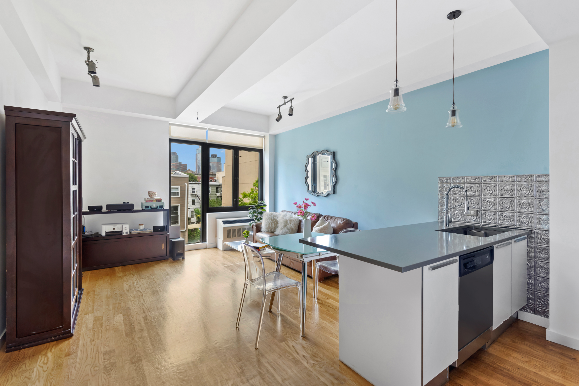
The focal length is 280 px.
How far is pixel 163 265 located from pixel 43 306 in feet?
7.58

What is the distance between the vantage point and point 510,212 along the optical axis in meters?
2.63

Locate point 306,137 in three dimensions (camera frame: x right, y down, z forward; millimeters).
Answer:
(339, -1076, 5375)

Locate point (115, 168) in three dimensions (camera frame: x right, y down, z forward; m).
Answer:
(-2.98, -0.43, 4.76)

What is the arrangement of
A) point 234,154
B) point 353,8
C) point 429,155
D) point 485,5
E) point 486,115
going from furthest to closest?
point 234,154 → point 429,155 → point 486,115 → point 485,5 → point 353,8

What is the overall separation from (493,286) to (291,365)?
1638 millimetres

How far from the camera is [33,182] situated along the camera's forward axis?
2.22 meters

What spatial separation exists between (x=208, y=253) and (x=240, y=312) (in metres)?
3.09

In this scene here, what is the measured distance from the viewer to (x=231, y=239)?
17.9 ft

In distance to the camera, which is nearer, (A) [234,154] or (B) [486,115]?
(B) [486,115]

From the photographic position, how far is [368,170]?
13.5ft

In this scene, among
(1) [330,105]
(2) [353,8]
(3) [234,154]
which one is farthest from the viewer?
(3) [234,154]

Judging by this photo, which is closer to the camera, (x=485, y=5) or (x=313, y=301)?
(x=485, y=5)

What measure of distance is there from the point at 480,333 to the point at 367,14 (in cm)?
273

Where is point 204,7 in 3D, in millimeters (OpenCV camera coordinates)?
(-756, -1645, 2463)

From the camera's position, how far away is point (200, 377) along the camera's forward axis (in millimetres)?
1868

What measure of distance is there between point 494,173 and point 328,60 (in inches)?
86.5

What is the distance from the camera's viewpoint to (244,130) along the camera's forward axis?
5.82 meters

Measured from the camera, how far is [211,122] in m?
5.35

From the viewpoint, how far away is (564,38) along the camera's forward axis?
2104 millimetres

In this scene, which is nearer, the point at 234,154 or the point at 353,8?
the point at 353,8

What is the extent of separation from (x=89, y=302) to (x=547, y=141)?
4.81 m

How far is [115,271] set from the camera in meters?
4.23
